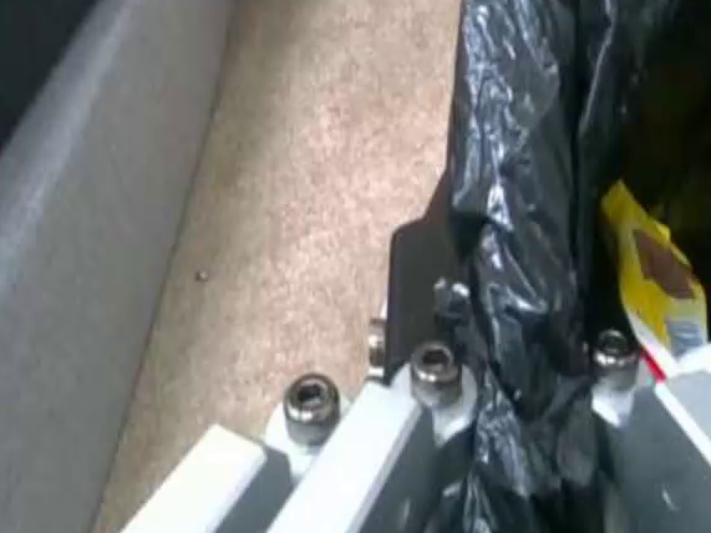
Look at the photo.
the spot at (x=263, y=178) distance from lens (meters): 0.611
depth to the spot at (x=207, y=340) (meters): 0.540
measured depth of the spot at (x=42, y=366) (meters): 0.419
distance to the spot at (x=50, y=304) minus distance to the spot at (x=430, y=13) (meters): -0.261
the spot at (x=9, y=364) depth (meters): 0.390
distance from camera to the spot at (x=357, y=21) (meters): 0.700
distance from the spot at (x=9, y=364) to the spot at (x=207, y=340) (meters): 0.172
